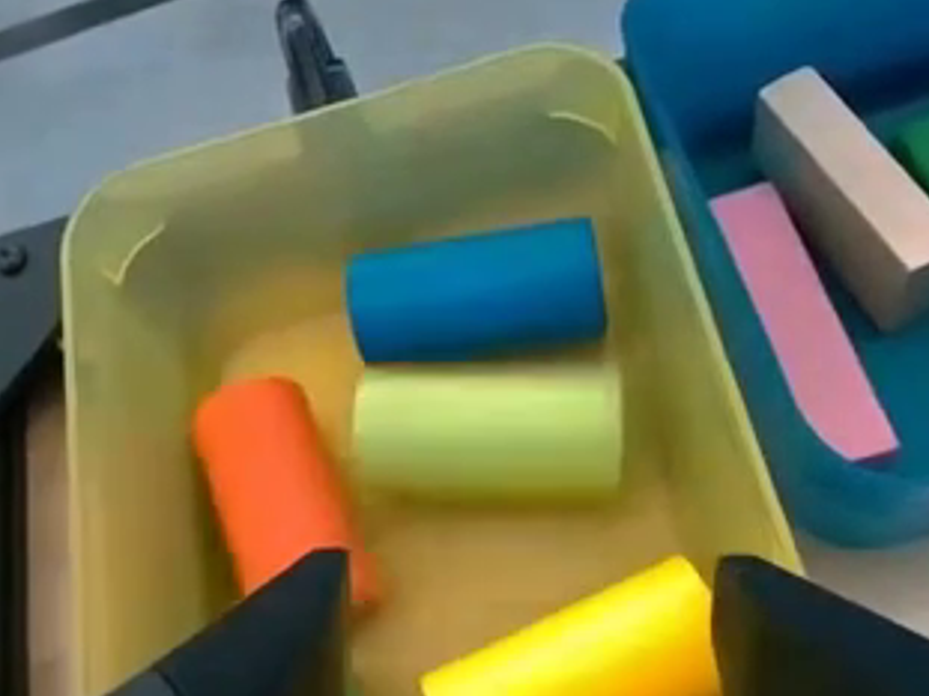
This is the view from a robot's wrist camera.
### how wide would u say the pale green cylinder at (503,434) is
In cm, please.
3

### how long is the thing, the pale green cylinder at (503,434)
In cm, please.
6

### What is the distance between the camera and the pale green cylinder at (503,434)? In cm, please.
22

